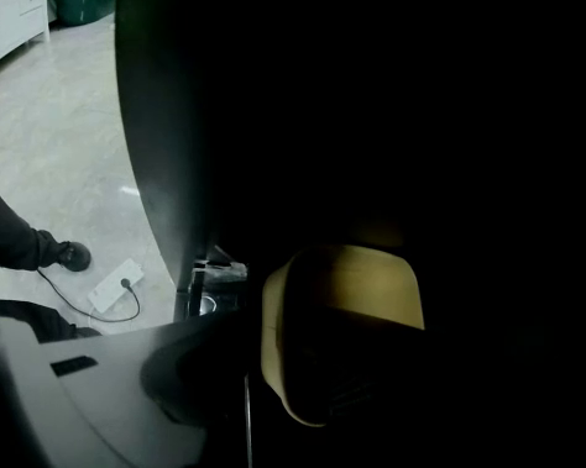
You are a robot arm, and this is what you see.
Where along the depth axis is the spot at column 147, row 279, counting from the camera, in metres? Around 0.634 metres.
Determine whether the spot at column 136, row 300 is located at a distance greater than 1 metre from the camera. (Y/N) N
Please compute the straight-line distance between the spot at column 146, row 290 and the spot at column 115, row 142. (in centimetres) That's roughly 77.1 centimetres.
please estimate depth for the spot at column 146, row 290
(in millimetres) The spot at column 146, row 290 sits about 622 millimetres away.
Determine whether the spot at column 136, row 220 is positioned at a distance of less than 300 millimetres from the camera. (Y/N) N
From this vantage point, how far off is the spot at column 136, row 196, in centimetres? I'd say 68.0 centimetres.
